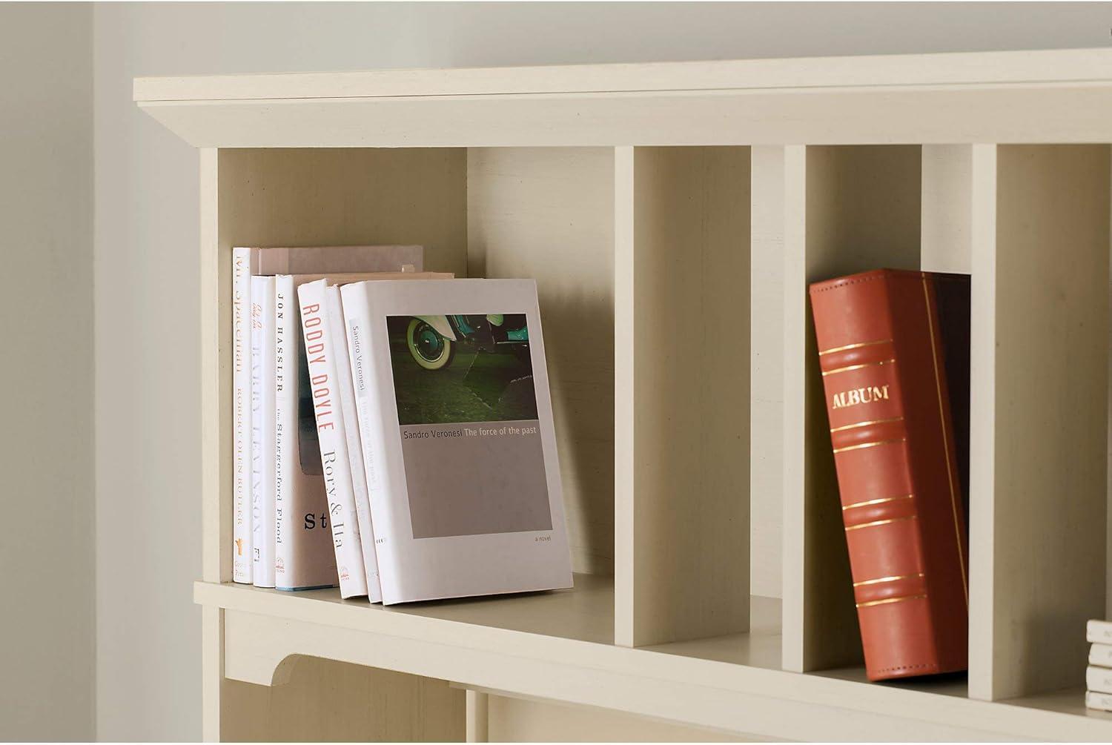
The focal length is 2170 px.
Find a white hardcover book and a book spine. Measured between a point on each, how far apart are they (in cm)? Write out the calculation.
White hardcover book: pixel (242, 415), depth ≈ 158.2 cm
Book spine: pixel (894, 471), depth ≈ 132.3 cm
Difference in the image plane ≈ 43.6 cm
Depth difference = 158.2 - 132.3 = 25.9 cm
Total distance = √(difference in the image plane² + depth difference²) = √(43.6² + 25.9²) = 50.7 cm
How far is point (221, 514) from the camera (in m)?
1.592
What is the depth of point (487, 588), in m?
1.559
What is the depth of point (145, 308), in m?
2.036
